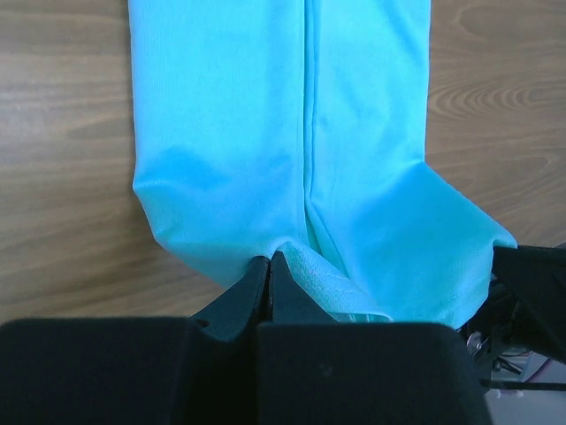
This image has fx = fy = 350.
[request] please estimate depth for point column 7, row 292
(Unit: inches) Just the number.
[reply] 6.5
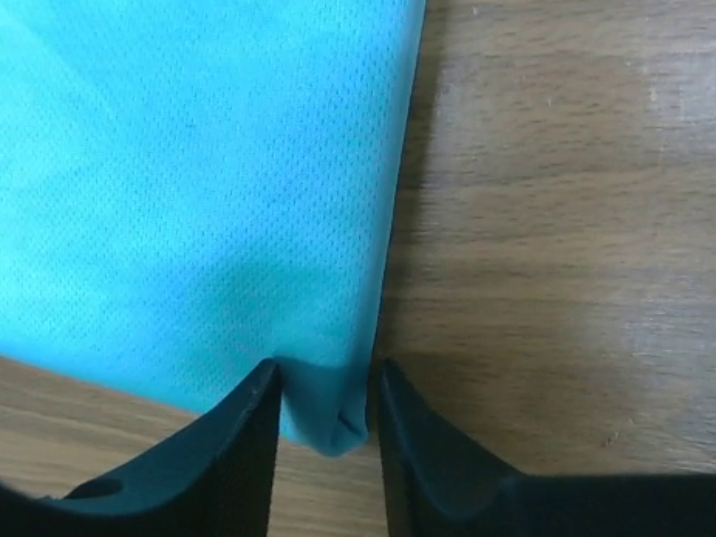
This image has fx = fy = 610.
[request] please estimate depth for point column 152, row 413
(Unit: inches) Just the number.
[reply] 7.0
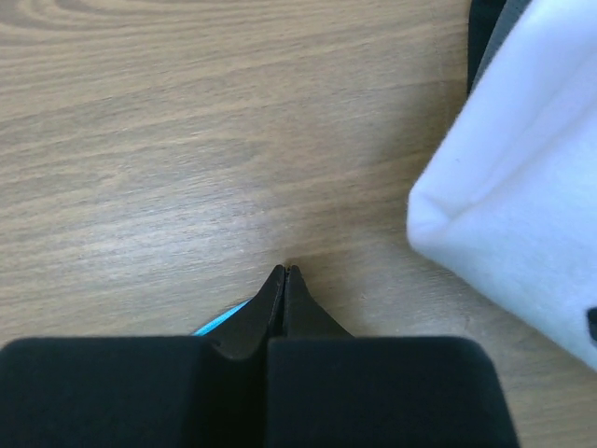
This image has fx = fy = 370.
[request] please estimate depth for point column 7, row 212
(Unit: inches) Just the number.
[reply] 6.2
